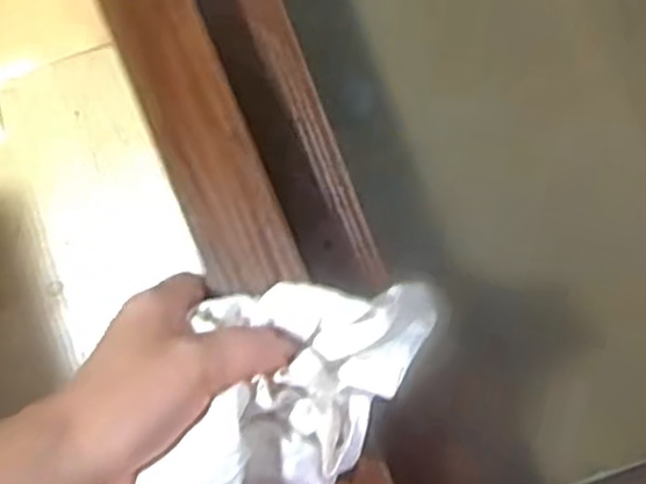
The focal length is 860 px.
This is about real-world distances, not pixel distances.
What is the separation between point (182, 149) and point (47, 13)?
0.20 metres

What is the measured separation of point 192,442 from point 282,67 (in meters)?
0.21

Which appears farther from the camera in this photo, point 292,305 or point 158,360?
point 292,305

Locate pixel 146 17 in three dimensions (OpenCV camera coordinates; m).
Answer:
(-0.088, -0.113, 0.438)

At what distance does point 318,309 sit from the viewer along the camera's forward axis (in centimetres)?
38.9

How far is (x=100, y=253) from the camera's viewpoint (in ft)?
1.84

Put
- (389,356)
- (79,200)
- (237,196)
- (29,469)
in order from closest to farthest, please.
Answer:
(29,469), (389,356), (237,196), (79,200)

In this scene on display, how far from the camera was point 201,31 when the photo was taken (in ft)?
1.45

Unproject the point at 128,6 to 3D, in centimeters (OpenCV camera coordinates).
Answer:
(-9.8, -11.9, 44.0)

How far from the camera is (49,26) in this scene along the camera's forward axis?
56.1 cm

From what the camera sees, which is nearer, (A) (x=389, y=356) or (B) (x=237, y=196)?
(A) (x=389, y=356)

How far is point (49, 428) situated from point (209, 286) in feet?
0.37

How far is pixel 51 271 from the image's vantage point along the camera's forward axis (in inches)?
22.25

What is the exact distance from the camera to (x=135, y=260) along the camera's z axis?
56.1 centimetres

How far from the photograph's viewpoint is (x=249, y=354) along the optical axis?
376 mm

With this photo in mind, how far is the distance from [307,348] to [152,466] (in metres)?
0.09

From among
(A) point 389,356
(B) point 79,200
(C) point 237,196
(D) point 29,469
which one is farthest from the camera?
(B) point 79,200

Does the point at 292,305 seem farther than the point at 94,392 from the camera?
Yes

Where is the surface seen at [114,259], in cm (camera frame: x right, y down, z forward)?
(-13.3, 1.1, 56.0)

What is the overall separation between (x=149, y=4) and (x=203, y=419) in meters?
0.21

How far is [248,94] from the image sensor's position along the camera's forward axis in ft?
1.51

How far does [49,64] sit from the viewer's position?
56.2 cm

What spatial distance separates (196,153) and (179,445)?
0.476 feet
